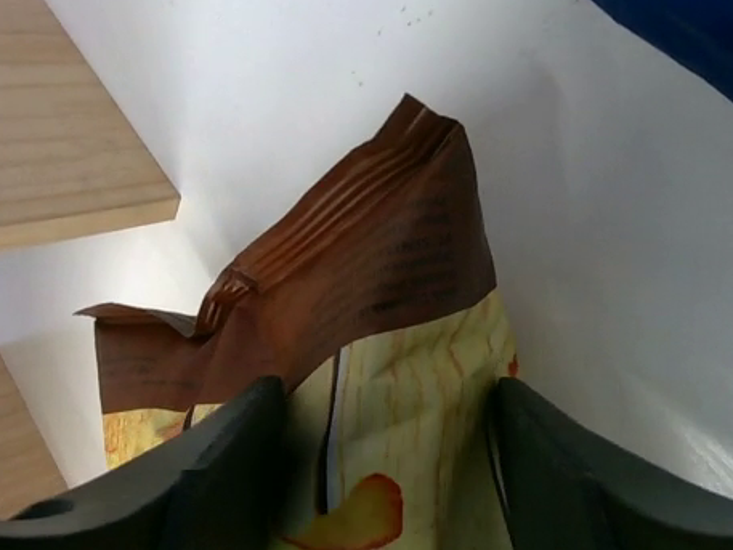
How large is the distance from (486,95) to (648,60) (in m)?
0.042

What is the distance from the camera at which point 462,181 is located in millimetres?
130

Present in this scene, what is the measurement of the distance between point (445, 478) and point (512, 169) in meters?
0.081

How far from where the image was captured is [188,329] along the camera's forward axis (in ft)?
0.577

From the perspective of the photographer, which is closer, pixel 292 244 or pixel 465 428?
pixel 465 428

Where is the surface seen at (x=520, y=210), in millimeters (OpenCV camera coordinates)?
(40, -16, 161)

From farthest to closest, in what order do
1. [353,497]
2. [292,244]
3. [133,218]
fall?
[133,218]
[292,244]
[353,497]

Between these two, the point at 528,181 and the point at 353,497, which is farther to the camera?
the point at 528,181

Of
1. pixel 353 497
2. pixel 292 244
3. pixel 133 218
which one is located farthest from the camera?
pixel 133 218

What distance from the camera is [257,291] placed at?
158 millimetres

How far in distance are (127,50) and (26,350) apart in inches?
13.30

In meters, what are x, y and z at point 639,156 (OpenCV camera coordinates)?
(0.060, -0.026, 0.136)

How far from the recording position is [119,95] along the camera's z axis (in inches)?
12.01

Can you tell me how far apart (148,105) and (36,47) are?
0.072m

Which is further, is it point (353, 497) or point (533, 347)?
point (533, 347)

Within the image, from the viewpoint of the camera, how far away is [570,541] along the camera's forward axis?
85 mm

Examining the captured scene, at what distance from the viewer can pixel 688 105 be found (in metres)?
0.127

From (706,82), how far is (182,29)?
7.96 inches

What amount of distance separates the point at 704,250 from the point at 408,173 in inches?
2.57

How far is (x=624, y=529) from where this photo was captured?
0.066m

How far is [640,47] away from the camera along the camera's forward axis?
0.132m

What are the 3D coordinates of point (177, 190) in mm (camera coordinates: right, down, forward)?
(-84, -38, 287)

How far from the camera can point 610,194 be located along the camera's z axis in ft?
0.469
